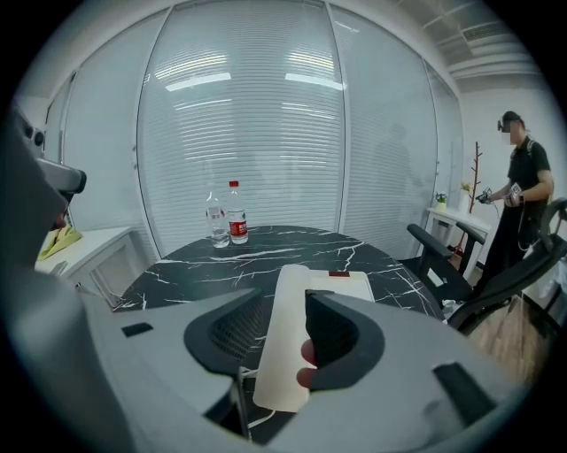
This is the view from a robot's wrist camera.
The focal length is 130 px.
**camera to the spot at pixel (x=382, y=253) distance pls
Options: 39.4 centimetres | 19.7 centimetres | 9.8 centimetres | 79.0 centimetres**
39.4 centimetres

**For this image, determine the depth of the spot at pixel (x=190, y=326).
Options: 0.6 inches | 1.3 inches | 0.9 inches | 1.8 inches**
1.8 inches

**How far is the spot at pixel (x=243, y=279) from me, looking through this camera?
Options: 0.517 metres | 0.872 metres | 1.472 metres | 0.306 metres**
0.306 metres

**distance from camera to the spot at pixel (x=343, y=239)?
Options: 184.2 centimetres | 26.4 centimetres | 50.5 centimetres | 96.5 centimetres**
50.5 centimetres

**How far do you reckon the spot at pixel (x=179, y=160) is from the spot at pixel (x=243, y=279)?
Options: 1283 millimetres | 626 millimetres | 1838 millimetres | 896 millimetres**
626 millimetres

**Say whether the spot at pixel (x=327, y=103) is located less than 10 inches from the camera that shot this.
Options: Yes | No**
No

